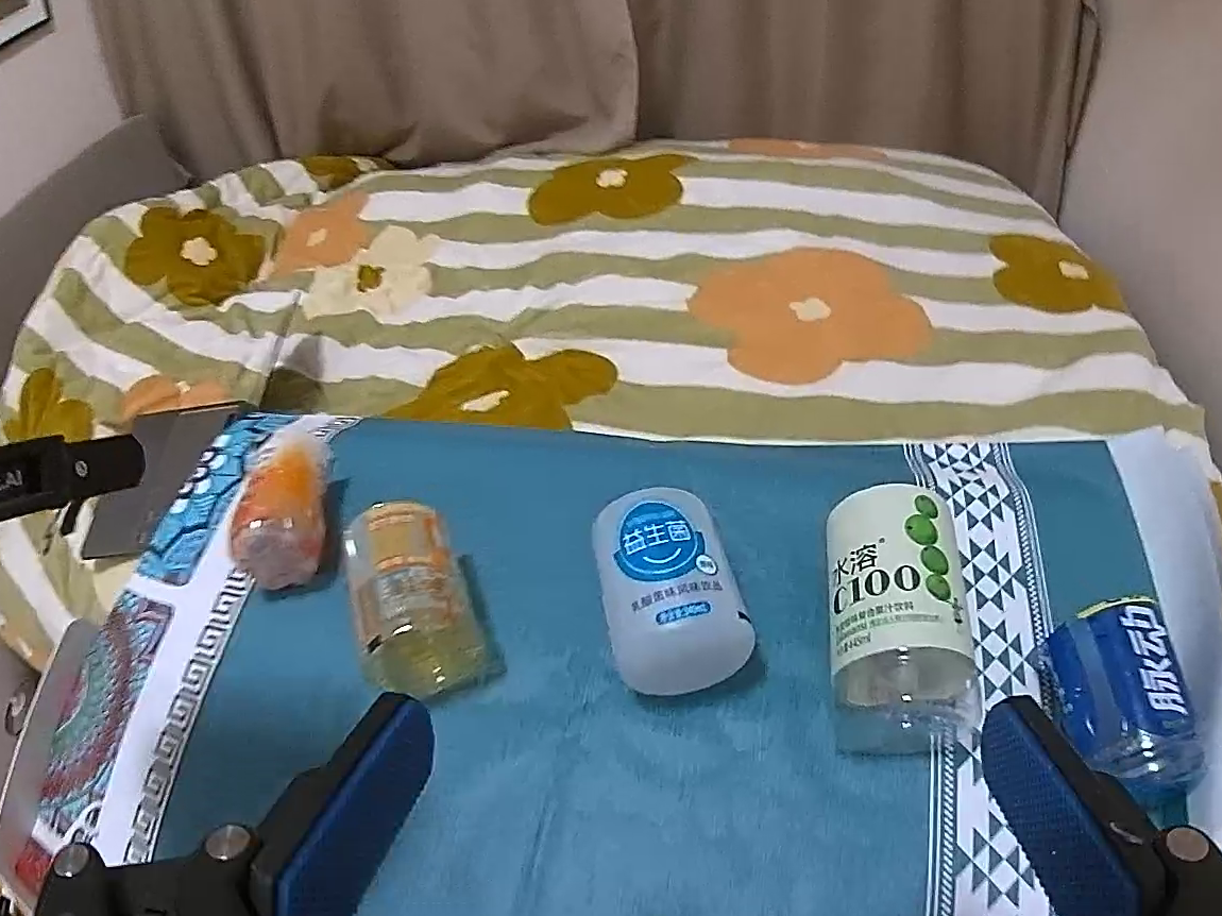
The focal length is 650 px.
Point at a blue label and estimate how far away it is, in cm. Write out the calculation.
Position in the image: (660, 543)
Edge pixels: (626, 575), (685, 516)
Apparent span = sqrt((685 - 626)**2 + (575 - 516)**2) = 83 px
Physical span ~ 3.6 cm
Distance from the camera = focal length * physical span / apparent span = 650 * 3.6 / 83 = 28.2 cm
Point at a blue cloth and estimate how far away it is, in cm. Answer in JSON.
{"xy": [658, 833], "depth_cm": 25.3}
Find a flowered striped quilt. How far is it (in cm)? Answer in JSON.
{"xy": [658, 291], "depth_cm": 80.3}
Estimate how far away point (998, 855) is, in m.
0.235
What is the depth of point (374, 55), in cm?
103.1
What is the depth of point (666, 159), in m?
1.005
